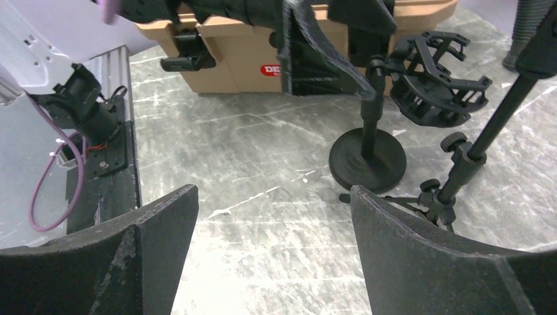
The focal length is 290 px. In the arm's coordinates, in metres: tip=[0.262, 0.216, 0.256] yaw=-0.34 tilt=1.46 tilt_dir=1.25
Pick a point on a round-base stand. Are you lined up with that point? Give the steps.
Round-base stand: at (376, 173)
Going straight down, the gripper lands at: (313, 280)
Gap right in the picture ~ 0.096 m
Gap up in the picture ~ 0.135 m
Picture right, in the arm's axes = (cos(yaw), sin(yaw)) = (cos(-0.34), sin(-0.34)) = (0.943, -0.333)
Picture up, in the arm's axes = (-sin(yaw), cos(yaw)) = (0.333, 0.943)
Move = gap right * picture right + gap up * picture up = 0.096 * (0.943, -0.333) + 0.135 * (0.333, 0.943) = (0.135, 0.095) m
Goal = tip + move = (0.262, 0.216) + (0.135, 0.095) = (0.397, 0.311) m
Length of the move = sqrt(0.135**2 + 0.095**2) = 0.165 m
Lined up (within 0.02 m)? 0.165 >= 0.02, so no
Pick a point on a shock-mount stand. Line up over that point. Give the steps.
Shock-mount stand: at (536, 65)
Going straight down, the gripper lands at: (313, 280)
Gap right in the picture ~ 0.145 m
Gap up in the picture ~ 0.058 m
Picture right, in the arm's axes = (cos(yaw), sin(yaw)) = (cos(-0.34), sin(-0.34)) = (0.943, -0.333)
Picture up, in the arm's axes = (-sin(yaw), cos(yaw)) = (0.333, 0.943)
Move = gap right * picture right + gap up * picture up = 0.145 * (0.943, -0.333) + 0.058 * (0.333, 0.943) = (0.156, 0.006) m
Goal = tip + move = (0.262, 0.216) + (0.156, 0.006) = (0.418, 0.222) m
Length of the move = sqrt(0.156**2 + 0.006**2) = 0.156 m
Lined up before the move (within 0.02 m)? 0.156 >= 0.02, so no
